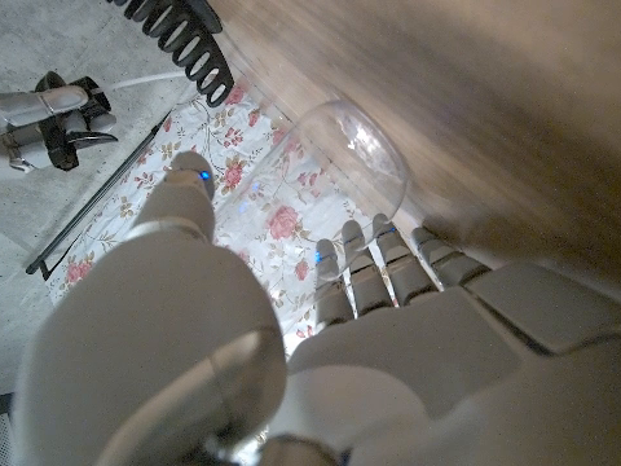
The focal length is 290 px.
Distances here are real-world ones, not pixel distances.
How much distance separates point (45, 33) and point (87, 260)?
53.7 centimetres

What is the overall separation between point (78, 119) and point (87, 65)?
2.072ft

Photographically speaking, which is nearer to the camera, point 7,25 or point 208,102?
point 208,102

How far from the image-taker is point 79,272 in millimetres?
933

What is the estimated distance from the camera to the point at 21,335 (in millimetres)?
1204

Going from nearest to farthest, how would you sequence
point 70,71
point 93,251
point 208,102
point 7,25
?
point 208,102
point 7,25
point 70,71
point 93,251

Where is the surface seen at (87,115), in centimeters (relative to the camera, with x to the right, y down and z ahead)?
(-22.2, -10.8, 31.8)

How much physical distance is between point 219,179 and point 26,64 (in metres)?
0.453

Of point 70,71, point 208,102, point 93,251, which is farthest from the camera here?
point 93,251

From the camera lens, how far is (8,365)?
1.262 meters

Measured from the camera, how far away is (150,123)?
0.947 m

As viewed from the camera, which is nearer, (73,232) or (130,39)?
(130,39)

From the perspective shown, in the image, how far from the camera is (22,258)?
1.007 meters

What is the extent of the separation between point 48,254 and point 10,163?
89.4cm

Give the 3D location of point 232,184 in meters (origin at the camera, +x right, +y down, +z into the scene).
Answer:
(-0.197, -0.114, 0.770)

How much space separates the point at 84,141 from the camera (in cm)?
31.9

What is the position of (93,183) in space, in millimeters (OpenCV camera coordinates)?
(-673, -142, 983)

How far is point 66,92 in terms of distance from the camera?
0.289 metres

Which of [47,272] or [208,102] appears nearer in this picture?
[208,102]

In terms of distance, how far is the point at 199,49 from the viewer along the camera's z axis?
25.5 cm

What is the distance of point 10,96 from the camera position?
0.274m

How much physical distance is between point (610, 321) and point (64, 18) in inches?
39.06

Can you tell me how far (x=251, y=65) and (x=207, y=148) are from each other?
58.8 cm
